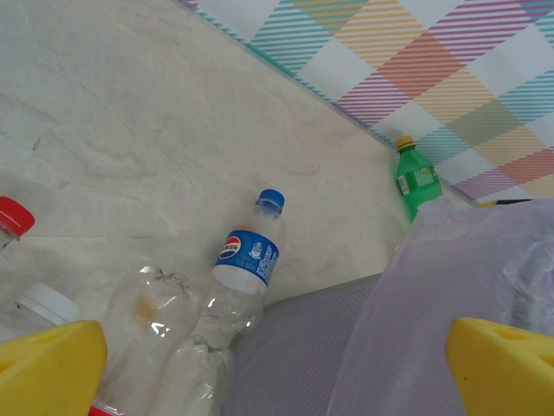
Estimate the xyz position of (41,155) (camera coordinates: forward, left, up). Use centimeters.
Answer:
(29.8, 20.5, 4.7)

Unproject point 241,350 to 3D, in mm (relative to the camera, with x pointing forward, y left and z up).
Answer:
(325, 30, -135)

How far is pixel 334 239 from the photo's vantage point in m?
0.471

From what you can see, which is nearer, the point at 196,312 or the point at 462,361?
the point at 462,361

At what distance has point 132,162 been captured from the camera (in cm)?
34.3

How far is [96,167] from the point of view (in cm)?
32.2

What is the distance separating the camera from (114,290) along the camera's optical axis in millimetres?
299

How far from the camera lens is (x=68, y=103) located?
32.5 cm

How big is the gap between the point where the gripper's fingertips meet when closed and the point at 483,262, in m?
0.103

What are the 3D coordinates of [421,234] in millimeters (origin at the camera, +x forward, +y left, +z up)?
(177, -78, -13)

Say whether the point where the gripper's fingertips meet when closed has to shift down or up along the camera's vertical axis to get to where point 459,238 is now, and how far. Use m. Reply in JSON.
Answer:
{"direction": "up", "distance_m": 0.021}

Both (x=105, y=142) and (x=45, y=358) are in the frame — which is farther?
(x=105, y=142)

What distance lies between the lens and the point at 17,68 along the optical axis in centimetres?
30.8

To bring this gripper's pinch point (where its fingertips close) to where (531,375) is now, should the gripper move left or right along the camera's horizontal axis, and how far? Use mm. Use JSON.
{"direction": "right", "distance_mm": 49}

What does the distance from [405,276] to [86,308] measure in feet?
0.840

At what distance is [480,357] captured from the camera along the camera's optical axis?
0.259ft

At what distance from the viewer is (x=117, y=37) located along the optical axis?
1.228 ft

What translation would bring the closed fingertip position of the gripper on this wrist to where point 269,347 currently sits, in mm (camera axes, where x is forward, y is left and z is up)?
(194, 3, -81)

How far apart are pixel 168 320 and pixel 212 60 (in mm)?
324

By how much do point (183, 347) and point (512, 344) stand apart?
293mm

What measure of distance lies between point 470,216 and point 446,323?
6.2 centimetres

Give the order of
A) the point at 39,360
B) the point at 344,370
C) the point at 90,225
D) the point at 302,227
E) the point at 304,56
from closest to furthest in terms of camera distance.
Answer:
1. the point at 39,360
2. the point at 344,370
3. the point at 90,225
4. the point at 302,227
5. the point at 304,56

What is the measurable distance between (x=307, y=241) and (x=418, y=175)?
0.255 meters

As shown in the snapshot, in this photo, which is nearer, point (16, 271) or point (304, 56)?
point (16, 271)

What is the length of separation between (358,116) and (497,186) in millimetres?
366

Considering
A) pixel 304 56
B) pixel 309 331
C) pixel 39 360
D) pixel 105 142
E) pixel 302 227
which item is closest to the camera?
pixel 39 360

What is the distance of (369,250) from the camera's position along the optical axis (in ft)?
1.652
